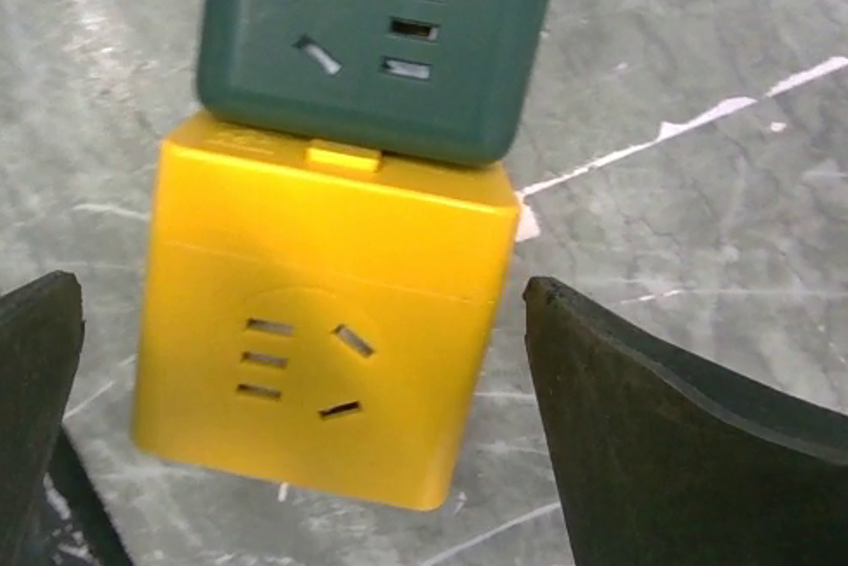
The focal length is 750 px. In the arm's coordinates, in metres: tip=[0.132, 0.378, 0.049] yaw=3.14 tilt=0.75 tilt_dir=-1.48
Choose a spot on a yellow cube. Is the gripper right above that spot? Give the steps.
Yellow cube: pixel (327, 253)
Spot straight below the gripper: (299, 291)
Offset right in the image ≈ 0.008 m
Offset up in the image ≈ 0.013 m
Image right, in the arm's axes = (cos(yaw), sin(yaw)) = (cos(3.14), sin(3.14)) = (-1.000, 0.002)
Image up, in the arm's axes = (-sin(yaw), cos(yaw)) = (-0.002, -1.000)
Move = offset right · image right + offset up · image up = 0.008 · (-1.000, 0.002) + 0.013 · (-0.002, -1.000) = (-0.008, -0.013) m
Target = tip + move = (0.132, 0.378) + (-0.008, -0.013) = (0.124, 0.365) m
Length of the move = √((-0.008)² + (-0.013)²) = 0.015 m
Lined up (within 0.02 m)? 0.015 < 0.02, so yes
